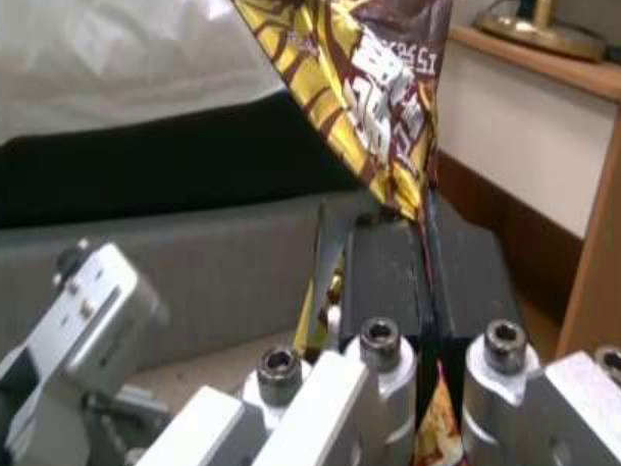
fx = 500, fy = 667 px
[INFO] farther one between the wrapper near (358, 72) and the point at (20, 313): The point at (20, 313).
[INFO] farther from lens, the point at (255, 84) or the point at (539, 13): The point at (539, 13).
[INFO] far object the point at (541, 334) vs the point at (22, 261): The point at (541, 334).
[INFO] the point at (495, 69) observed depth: 76.5 cm.
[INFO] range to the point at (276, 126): 81.2 cm.
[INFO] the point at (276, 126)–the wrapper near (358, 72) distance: 68.0 cm.
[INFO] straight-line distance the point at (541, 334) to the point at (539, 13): 45.0 cm.
